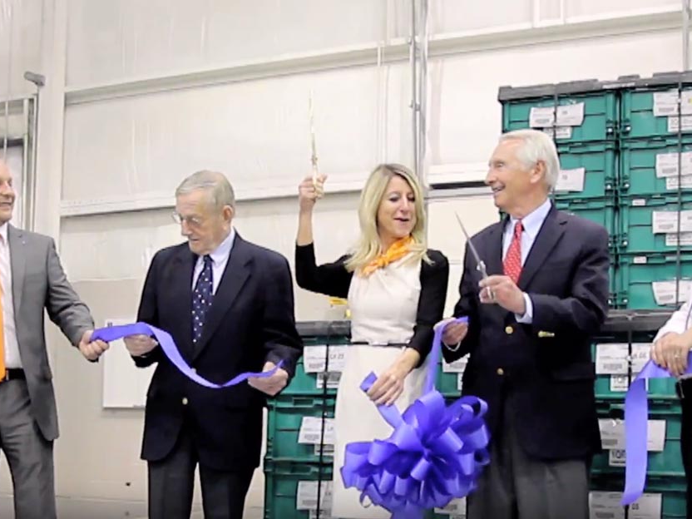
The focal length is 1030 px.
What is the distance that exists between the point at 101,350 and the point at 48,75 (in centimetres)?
454

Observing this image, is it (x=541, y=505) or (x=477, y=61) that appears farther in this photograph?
(x=477, y=61)

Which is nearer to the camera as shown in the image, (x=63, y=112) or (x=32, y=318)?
(x=32, y=318)

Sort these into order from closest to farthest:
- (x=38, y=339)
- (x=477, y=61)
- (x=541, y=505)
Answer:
(x=541, y=505) → (x=38, y=339) → (x=477, y=61)

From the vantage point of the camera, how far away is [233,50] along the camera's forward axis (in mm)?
6613

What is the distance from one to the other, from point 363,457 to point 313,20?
411 centimetres

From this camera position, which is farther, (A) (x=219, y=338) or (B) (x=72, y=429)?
(B) (x=72, y=429)

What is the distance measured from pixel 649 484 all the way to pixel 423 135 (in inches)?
116

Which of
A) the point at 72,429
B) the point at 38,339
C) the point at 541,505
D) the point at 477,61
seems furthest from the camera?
the point at 72,429

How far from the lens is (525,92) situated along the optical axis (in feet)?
13.1

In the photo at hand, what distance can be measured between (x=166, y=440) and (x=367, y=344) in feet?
2.20

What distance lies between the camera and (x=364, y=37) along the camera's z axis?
6.20 m

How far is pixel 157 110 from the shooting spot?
690cm

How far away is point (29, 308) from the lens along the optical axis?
3339 mm

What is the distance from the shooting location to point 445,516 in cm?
383

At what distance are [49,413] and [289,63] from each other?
11.8ft

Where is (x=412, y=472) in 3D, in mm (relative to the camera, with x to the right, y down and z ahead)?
(174, 556, 2672)

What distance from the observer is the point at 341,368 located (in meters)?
4.15

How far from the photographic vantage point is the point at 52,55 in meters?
7.28

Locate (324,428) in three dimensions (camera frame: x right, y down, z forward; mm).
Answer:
(-84, 679, 4133)

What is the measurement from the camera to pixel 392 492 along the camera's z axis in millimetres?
2722

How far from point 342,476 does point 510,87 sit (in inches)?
71.8

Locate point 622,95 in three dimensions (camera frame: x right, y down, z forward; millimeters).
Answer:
(1056, -628, 3872)
